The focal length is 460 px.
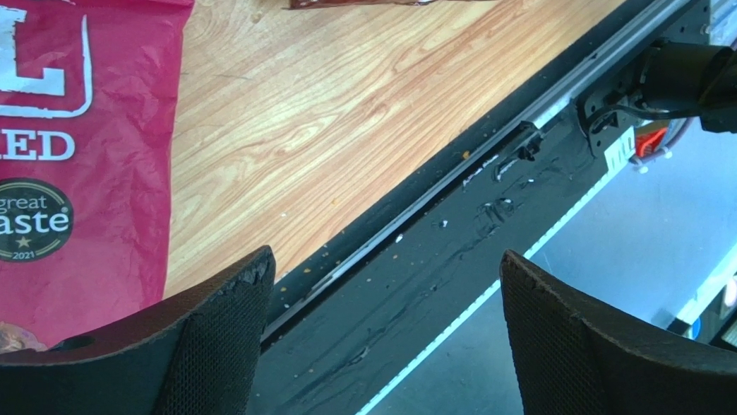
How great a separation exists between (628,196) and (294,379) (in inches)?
16.06

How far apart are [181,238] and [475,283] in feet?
0.838

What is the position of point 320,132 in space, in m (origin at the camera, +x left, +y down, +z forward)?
(0.030, -0.047, 0.290)

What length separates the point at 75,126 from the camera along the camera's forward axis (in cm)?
18.4

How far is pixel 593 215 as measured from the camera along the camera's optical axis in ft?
1.568

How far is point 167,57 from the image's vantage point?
206 millimetres

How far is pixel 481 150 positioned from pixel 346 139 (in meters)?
0.128

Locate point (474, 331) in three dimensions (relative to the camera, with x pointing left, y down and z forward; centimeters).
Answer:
(-10.2, 11.9, 43.9)

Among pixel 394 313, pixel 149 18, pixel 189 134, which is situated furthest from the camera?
pixel 394 313

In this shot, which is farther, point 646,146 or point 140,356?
point 646,146

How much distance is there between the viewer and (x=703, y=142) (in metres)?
0.550

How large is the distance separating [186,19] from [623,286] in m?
0.581

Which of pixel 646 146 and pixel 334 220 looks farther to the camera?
pixel 646 146

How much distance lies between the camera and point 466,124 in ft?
1.147

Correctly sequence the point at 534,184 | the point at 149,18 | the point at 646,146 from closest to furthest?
the point at 149,18 → the point at 534,184 → the point at 646,146

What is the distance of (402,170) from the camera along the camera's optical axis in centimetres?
33.4

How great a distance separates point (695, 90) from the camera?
378 millimetres

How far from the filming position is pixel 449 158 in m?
0.354

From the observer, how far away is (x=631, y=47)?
1.340 feet

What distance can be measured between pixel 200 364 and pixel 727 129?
1.453 ft

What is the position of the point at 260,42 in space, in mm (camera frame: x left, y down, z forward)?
(59, -91, 252)

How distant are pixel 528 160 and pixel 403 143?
134 mm
